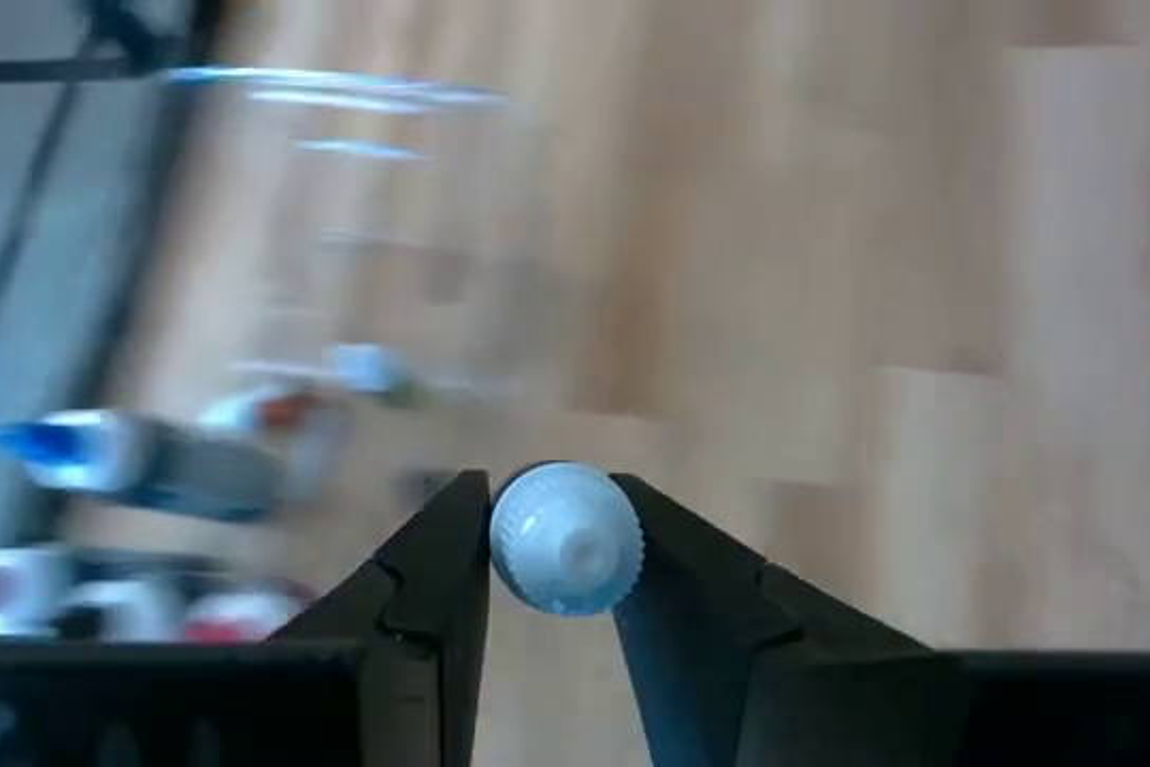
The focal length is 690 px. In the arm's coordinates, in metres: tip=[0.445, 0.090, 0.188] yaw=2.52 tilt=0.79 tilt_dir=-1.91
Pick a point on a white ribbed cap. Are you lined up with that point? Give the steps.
White ribbed cap: at (556, 580)
Spot straight below the gripper: (560, 509)
Gap right in the image ≈ 0.005 m
Gap up in the image ≈ -0.015 m
Image right, in the arm's axes = (cos(yaw), sin(yaw)) = (cos(2.52), sin(2.52)) = (-0.813, 0.582)
Image up, in the arm's axes = (-sin(yaw), cos(yaw)) = (-0.582, -0.813)
Move = gap right × image right + gap up × image up = 0.005 × (-0.813, 0.582) + (-0.015) × (-0.582, -0.813) = (0.005, 0.015) m
New position = tip + move = (0.445, 0.090) + (0.005, 0.015) = (0.450, 0.105) m
Length of the move = √(0.005² + 0.015²) = 0.016 m
Lined up (within 0.02 m)? 0.016 < 0.02, so yes
